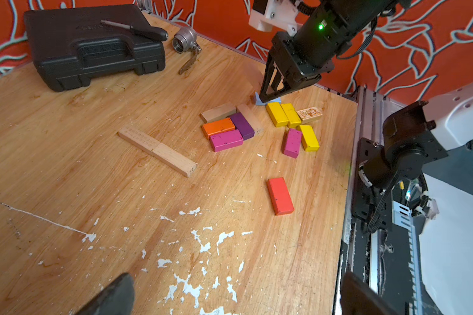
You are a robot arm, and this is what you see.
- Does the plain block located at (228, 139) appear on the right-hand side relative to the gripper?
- No
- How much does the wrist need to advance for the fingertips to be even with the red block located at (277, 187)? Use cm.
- Around 24.7 cm
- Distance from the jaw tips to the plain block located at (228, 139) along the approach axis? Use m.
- Around 0.320 m
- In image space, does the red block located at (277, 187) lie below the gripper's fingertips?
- No
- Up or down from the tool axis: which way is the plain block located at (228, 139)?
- Down
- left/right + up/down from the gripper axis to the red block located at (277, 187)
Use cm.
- 7.2 cm right and 11.1 cm down
